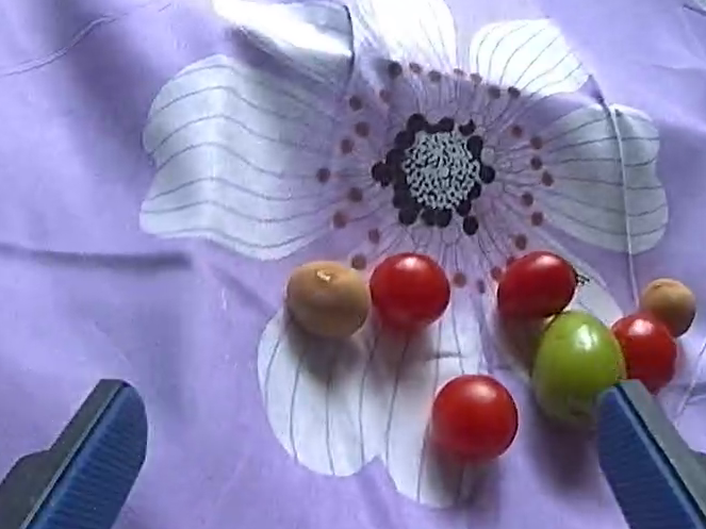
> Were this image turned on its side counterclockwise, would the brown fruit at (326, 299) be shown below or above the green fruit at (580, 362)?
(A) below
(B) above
A
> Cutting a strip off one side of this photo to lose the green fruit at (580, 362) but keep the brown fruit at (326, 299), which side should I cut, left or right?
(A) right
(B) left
A
